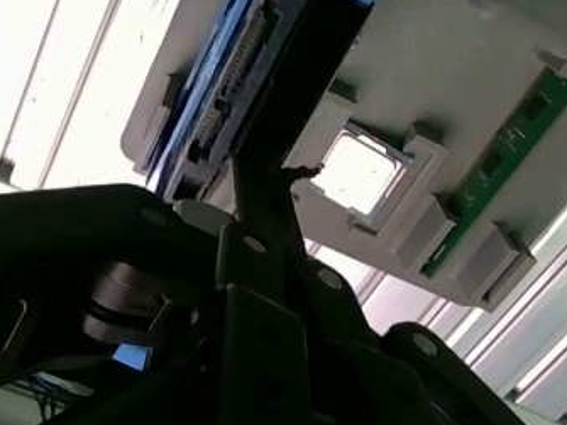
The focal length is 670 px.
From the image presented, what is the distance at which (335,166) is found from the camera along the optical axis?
31.5 centimetres

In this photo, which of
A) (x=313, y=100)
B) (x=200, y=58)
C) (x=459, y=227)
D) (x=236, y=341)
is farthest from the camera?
(x=459, y=227)

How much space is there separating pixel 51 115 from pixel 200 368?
252mm

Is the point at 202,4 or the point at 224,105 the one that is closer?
the point at 224,105

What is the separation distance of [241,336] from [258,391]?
0.010m

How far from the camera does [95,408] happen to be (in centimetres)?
7.6

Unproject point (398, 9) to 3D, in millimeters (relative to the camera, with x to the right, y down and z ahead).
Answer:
(47, -84, 290)

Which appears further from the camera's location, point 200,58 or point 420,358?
point 200,58

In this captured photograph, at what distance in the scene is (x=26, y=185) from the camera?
32.9cm

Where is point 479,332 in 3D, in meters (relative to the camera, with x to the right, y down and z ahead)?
(0.107, 0.067, 0.383)

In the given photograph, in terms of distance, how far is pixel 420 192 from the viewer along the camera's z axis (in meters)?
0.325

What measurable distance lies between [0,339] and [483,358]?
35.3 cm

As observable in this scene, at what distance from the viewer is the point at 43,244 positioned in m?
0.094

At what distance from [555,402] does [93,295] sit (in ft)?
1.229

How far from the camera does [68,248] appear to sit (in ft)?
0.319

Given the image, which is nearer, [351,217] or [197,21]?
[197,21]

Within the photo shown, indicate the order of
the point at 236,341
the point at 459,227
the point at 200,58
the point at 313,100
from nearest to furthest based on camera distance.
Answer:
1. the point at 236,341
2. the point at 313,100
3. the point at 200,58
4. the point at 459,227

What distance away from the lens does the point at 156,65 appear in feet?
0.966

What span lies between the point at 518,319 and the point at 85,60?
0.264m

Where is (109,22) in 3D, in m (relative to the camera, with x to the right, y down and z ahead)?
(-0.077, -0.083, 0.292)

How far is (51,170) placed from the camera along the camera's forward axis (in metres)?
0.325

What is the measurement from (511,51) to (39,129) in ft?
0.706

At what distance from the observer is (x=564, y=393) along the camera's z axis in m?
0.409
